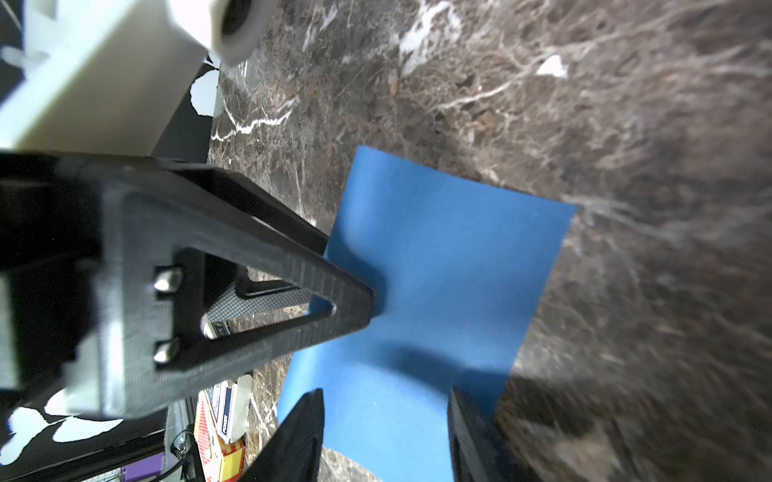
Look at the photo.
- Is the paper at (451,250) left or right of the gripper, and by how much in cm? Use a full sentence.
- To line the gripper up with the paper at (451,250), it needs to move 2.4cm right.
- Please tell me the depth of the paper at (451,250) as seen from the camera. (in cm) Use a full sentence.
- The range from the camera to the paper at (451,250) is 9.5cm.
